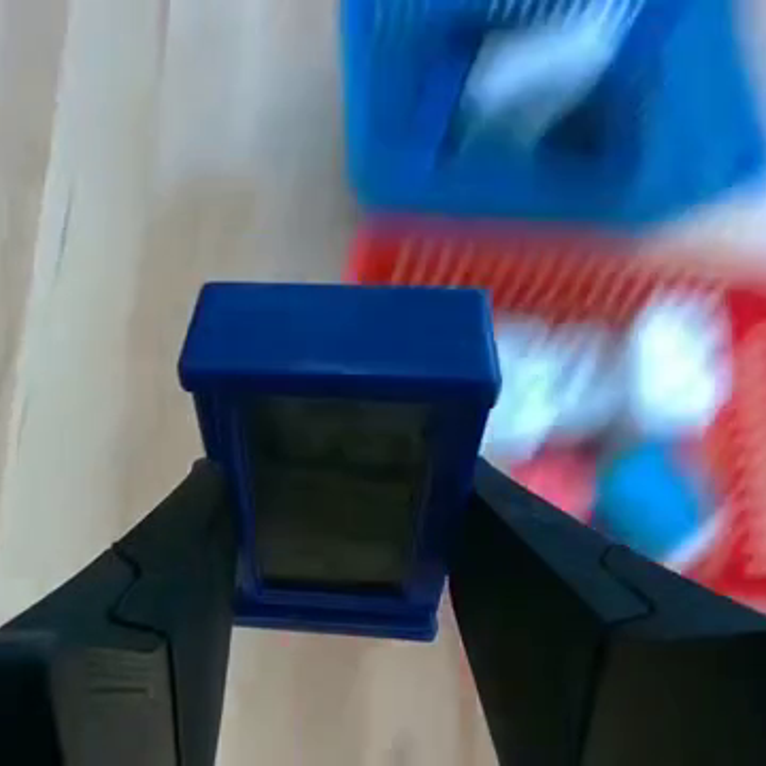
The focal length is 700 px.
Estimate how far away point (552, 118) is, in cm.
27.7
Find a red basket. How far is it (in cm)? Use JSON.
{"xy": [556, 277], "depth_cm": 23.7}
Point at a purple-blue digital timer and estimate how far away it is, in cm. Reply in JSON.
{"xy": [339, 375], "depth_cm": 7.5}
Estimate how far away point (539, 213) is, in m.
0.25
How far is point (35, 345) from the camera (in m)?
0.27
